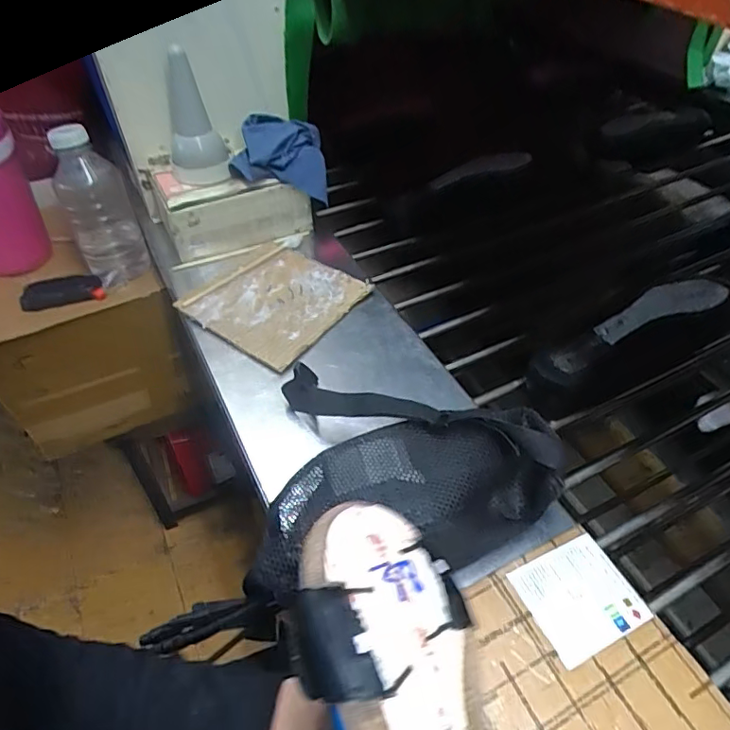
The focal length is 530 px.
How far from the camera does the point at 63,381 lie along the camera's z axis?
2.699ft

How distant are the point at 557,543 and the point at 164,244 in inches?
26.50

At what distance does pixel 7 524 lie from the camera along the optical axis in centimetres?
135.7

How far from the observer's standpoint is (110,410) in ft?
3.019

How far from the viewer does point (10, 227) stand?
32.86 inches

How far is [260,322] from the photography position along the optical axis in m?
0.632

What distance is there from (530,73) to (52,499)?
1.528 m

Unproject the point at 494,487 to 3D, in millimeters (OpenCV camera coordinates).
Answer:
(106, 101, 438)

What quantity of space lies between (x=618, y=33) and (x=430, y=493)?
1080 mm

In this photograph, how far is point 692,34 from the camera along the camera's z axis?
109.8 centimetres

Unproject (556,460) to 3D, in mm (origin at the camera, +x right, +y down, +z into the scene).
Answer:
(147, 73, 409)

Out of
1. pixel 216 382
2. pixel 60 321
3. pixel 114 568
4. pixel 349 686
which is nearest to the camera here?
pixel 349 686

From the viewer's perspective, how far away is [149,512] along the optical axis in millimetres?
1321

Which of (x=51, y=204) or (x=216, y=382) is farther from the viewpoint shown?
(x=51, y=204)

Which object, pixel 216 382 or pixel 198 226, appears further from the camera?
pixel 198 226

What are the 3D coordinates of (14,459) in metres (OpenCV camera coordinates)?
(-0.955, 0.257, 1.453)

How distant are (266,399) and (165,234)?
14.65 inches

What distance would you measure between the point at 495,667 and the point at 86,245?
0.759 m

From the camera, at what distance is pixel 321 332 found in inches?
24.70

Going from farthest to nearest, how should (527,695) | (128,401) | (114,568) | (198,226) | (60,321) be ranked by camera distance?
(114,568), (128,401), (60,321), (198,226), (527,695)

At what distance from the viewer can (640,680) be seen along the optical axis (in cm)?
38.5

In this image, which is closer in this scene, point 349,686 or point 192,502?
point 349,686

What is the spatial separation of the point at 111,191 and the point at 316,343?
447 millimetres
